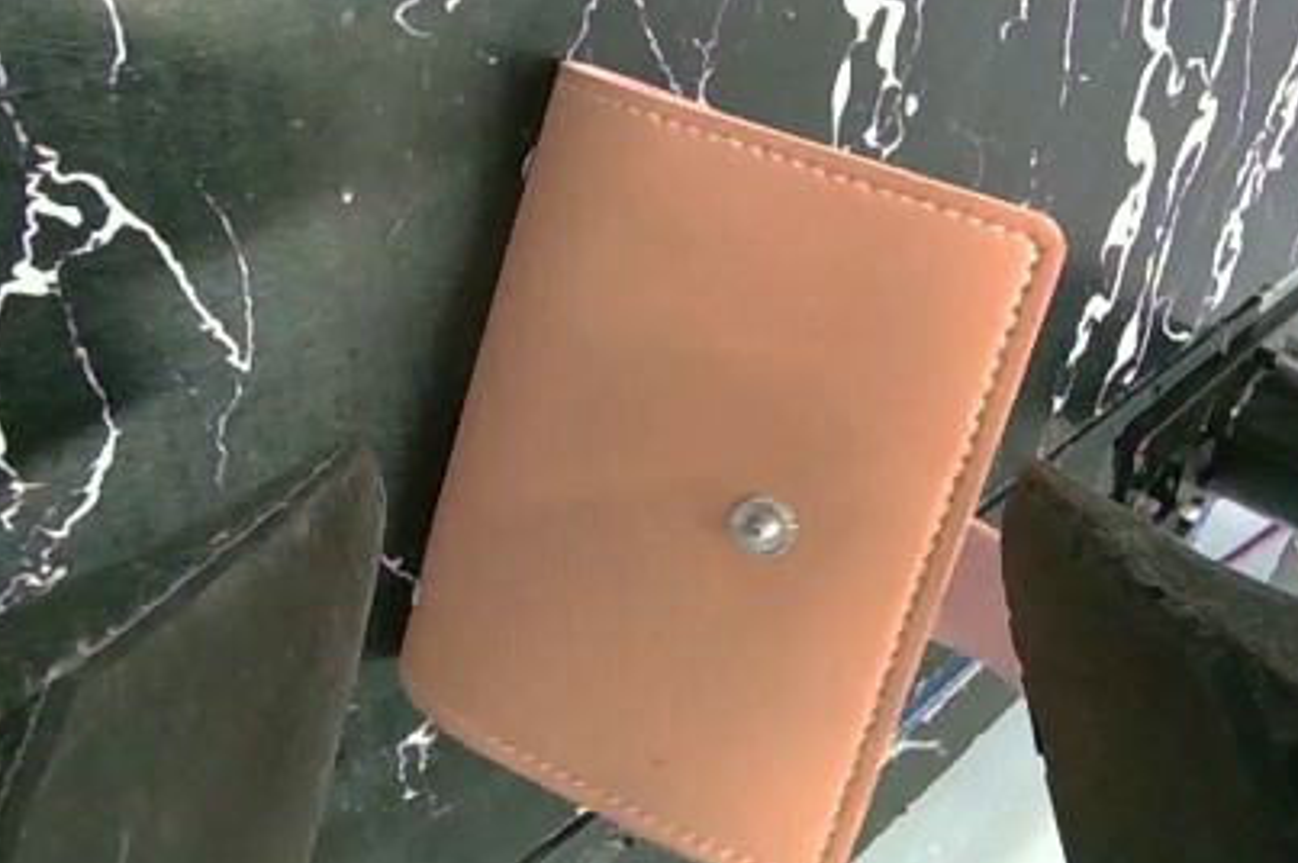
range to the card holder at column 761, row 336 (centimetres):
17
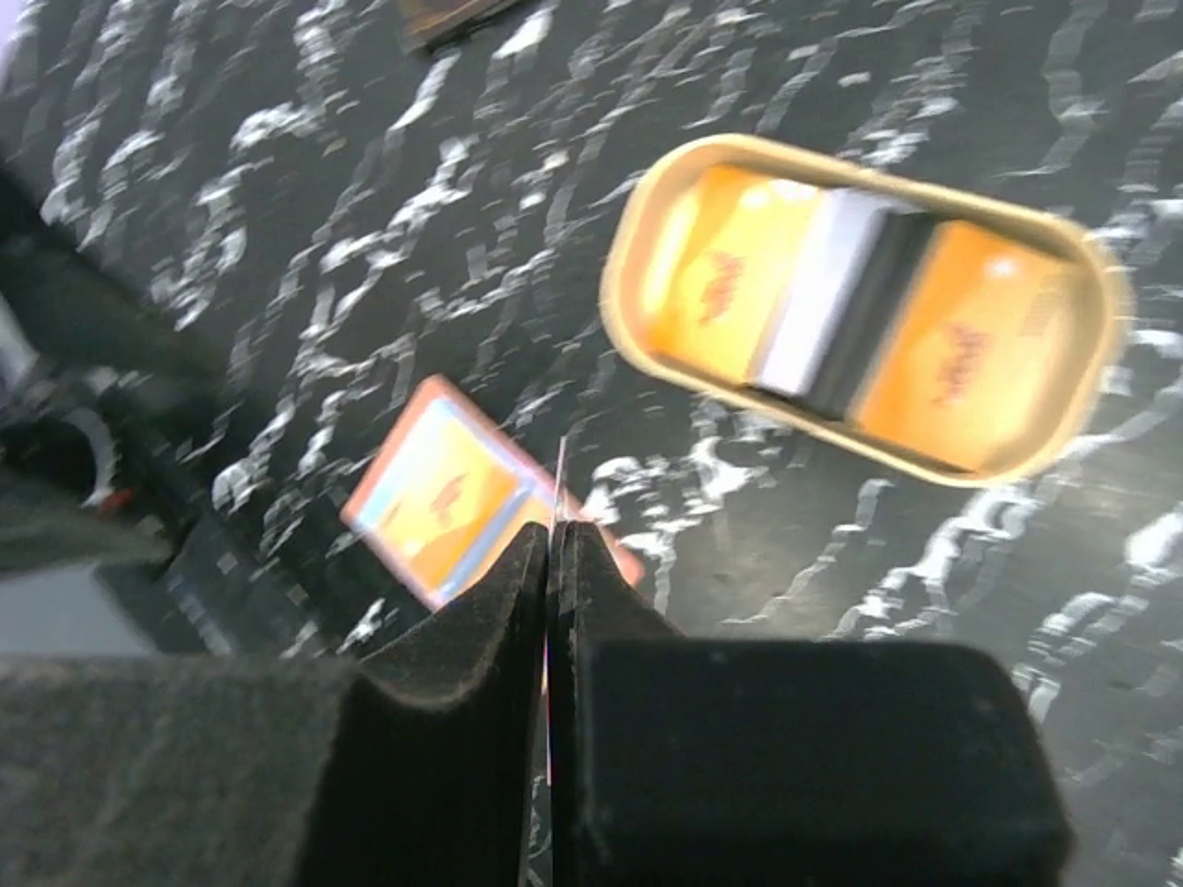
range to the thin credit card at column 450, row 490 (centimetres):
40
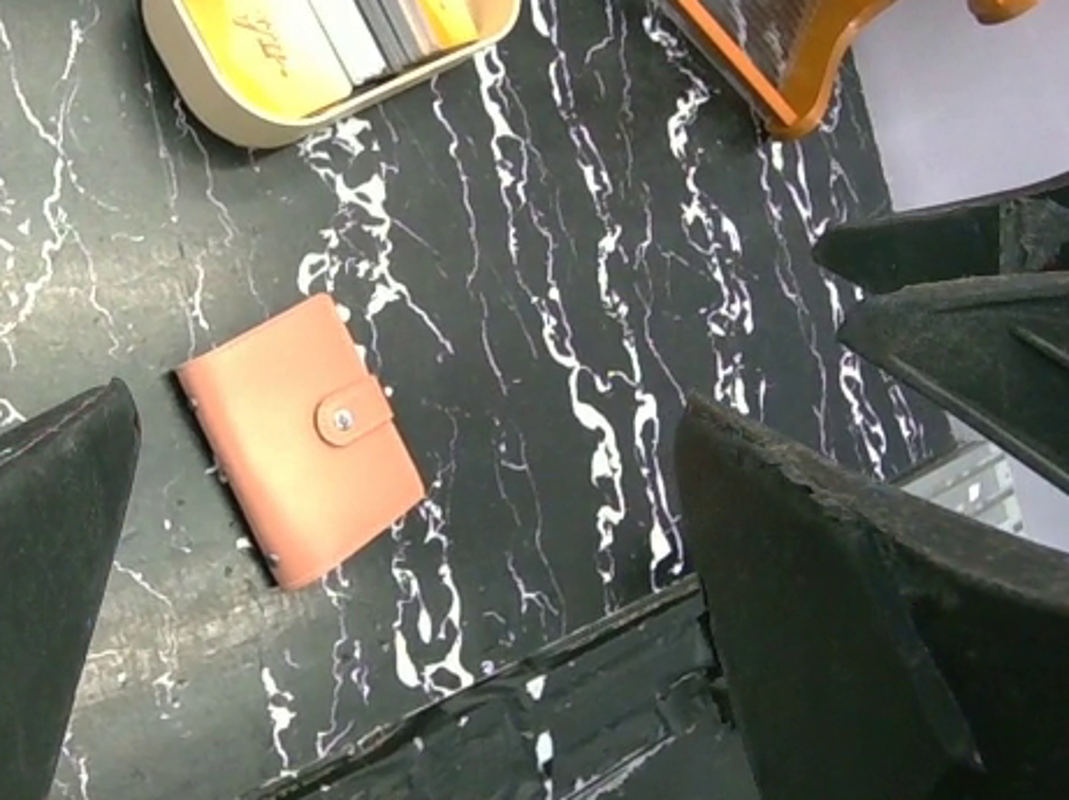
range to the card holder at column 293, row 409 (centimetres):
38
